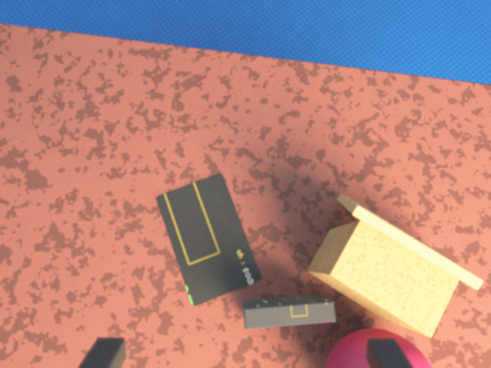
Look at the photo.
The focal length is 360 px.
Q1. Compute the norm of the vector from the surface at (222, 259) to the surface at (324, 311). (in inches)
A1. 3.3

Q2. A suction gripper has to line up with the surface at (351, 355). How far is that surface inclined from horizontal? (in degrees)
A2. 65

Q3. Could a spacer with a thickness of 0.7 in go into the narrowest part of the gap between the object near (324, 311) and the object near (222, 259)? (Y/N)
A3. N

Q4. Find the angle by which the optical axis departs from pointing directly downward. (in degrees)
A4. 12

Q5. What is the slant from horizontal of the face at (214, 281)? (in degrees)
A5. 0

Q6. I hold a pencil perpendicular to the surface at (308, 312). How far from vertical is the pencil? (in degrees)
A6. 0

